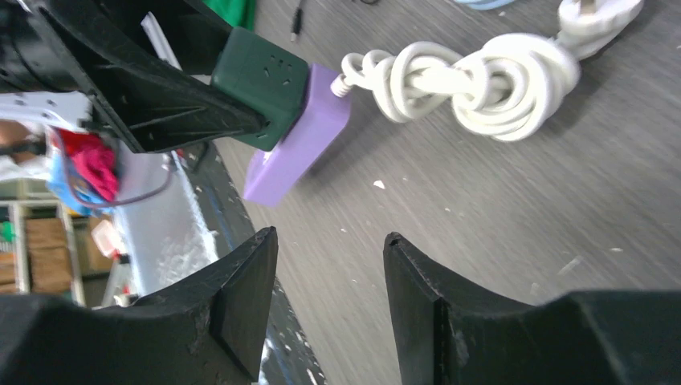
In standard pixel coordinates, does the plug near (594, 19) have a larger x-coordinate than the purple block near (277, 166)?
Yes
If the plug and the purple block near (277, 166) were towed in a line straight toward the camera, would the plug be in front?
Yes
Starting above the plug, does the gripper need to move right in the image to reach the purple block near (277, 166)?
No
After rotating the image 180 degrees, would the plug be shown higher than the purple block near (277, 166)?
No
To focus on the purple block near (277, 166) instead of the plug, should a photographer set the lens nearer or farther?
Farther
If a waterline drawn on the image rose steadily from its bottom edge, which of the purple block near (277, 166) or the plug would it reach last?
The plug
